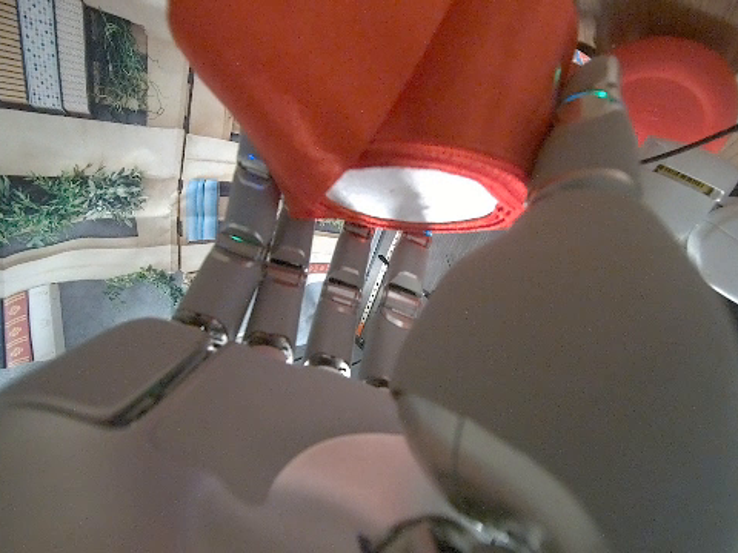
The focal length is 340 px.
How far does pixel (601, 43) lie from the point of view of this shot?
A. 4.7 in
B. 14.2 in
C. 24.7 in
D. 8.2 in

B

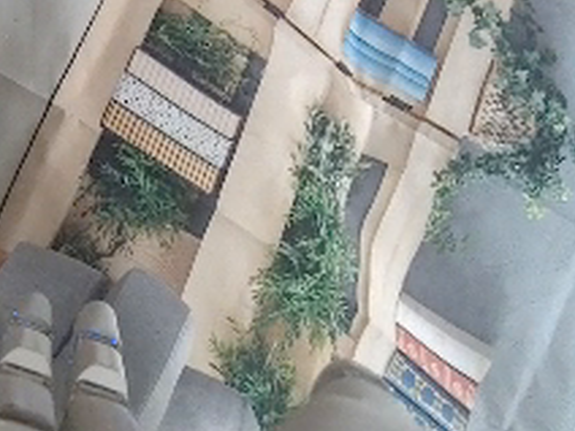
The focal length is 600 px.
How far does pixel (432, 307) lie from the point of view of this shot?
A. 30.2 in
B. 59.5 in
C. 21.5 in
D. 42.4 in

A

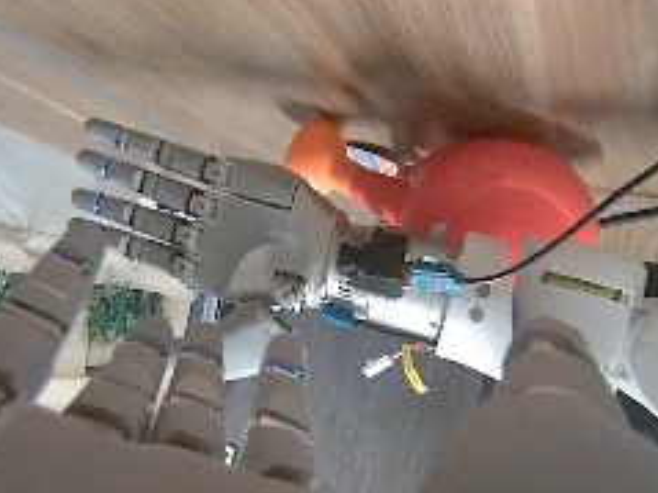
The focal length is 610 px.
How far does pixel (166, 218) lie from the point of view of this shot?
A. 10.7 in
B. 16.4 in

B

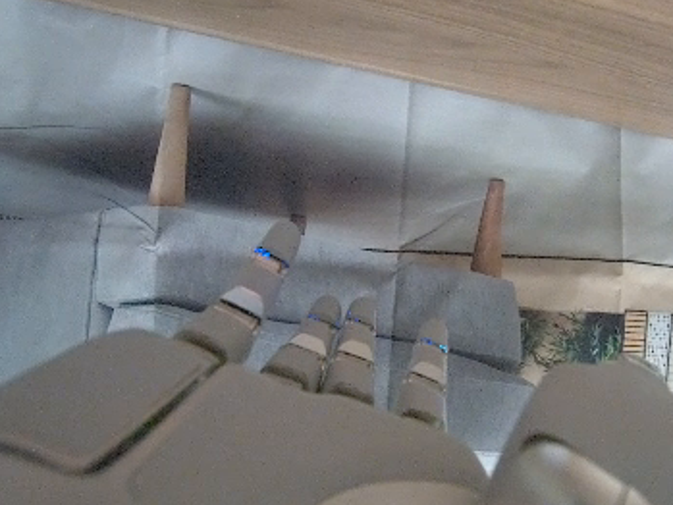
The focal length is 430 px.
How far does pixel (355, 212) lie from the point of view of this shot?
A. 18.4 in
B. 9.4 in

A

